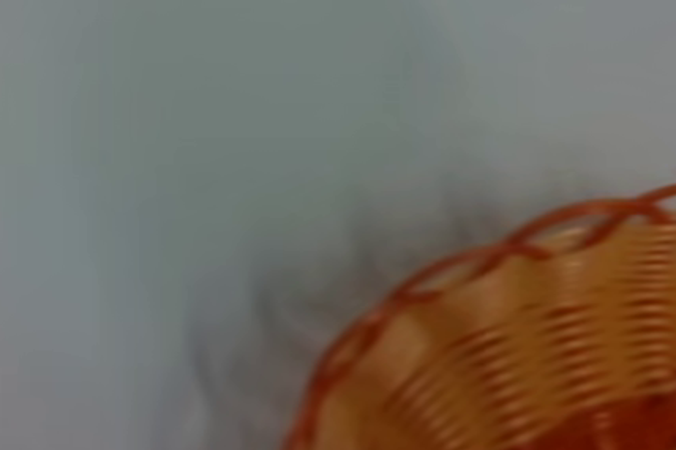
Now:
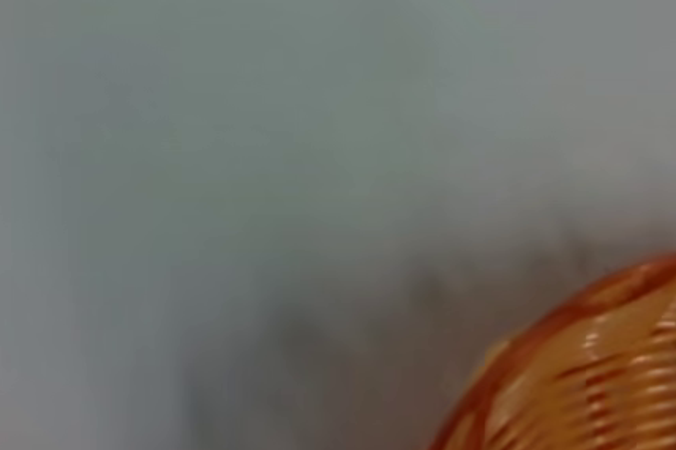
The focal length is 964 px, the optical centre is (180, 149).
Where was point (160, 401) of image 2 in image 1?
[218, 354]
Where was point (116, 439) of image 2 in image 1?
[181, 381]
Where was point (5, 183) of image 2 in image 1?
[102, 173]
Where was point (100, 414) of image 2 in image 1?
[170, 360]
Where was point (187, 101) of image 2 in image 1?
[250, 113]
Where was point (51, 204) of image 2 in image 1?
[137, 191]
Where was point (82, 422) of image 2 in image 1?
[155, 366]
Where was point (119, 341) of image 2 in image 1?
[187, 304]
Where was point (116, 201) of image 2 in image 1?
[189, 191]
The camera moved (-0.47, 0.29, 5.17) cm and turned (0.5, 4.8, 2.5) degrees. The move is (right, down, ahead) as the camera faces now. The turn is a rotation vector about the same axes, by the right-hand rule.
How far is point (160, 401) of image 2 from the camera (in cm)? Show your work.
Match in image 1: (218, 354)
Lens distortion: small
Corrected for the turn = (218, 354) rotated by (-0.5, -4.8, -2.5) degrees = (146, 363)
Shift in y = 363 - 401 = -38 px
Pixels from centre = 363 - 149 = 214 px
Depth = (focal length * move down - pixels from centre * move ahead) / shift = (964 * 0.29 - 214 * 5.17) / (-38) = (279.56 - 1106.38) / (-38) = -826.82 / (-38) = 21.8 cm
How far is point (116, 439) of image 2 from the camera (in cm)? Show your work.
Match in image 1: (181, 381)
Lens distortion: small
Corrected for the turn = (181, 381) rotated by (-0.5, -4.8, -2.5) degrees = (110, 392)
Shift in y = 392 - 439 = -47 px
Pixels from centre = 392 - 149 = 243 px
Depth = (focal length * move down - pixels from centre * move ahead) / shift = (964 * 0.29 - 243 * 5.17) / (-47) = (279.56 - 1256.31) / (-47) = -976.75 / (-47) = 20.8 cm
